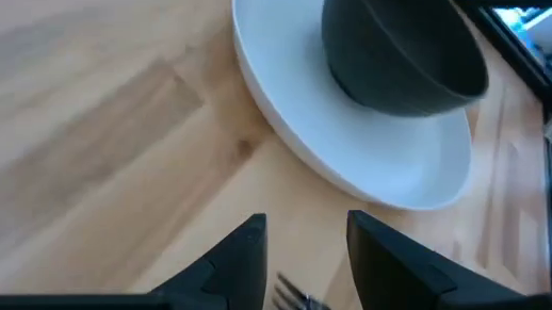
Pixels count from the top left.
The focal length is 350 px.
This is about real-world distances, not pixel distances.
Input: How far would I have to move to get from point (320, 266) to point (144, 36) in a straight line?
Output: Approx. 179 millimeters
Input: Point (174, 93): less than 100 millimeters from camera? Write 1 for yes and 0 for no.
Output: 0
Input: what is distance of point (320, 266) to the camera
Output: Approx. 212 millimeters
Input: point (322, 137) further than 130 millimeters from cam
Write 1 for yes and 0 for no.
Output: 1
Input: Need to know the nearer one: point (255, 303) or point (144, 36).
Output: Point (255, 303)
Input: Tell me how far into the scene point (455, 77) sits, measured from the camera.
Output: Approx. 295 millimeters
